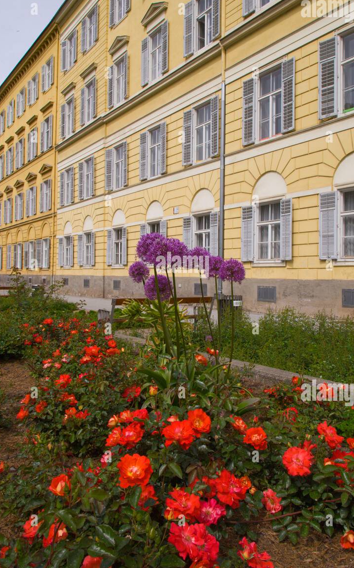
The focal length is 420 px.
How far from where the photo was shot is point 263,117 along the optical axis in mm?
12893

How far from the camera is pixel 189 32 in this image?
50.9ft

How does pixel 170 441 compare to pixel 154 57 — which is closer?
pixel 170 441

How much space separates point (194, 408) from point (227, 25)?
14.8 m

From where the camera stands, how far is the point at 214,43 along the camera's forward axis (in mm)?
14450

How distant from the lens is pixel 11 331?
5444 mm

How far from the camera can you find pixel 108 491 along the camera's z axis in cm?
174

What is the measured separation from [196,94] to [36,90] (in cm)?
1976

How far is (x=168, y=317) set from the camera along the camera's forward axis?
4.21m

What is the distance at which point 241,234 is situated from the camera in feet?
43.3

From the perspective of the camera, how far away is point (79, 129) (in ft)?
78.1

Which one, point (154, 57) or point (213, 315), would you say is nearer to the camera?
point (213, 315)

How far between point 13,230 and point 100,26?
59.9ft

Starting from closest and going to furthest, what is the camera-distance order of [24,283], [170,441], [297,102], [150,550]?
[150,550], [170,441], [24,283], [297,102]

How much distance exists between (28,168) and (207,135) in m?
21.1

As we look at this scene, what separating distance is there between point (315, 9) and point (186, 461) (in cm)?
1279

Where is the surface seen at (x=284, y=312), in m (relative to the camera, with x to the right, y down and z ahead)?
(1.93, 0.51, 7.56)

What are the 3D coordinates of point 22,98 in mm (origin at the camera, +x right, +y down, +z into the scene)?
(-12066, -14554, 33494)

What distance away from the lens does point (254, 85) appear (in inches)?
507

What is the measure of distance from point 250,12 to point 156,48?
5965 mm

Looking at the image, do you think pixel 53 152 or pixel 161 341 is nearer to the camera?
pixel 161 341

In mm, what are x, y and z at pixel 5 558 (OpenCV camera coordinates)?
(-548, 877, 1350)

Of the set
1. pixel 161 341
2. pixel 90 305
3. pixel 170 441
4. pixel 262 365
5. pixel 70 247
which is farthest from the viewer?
pixel 70 247
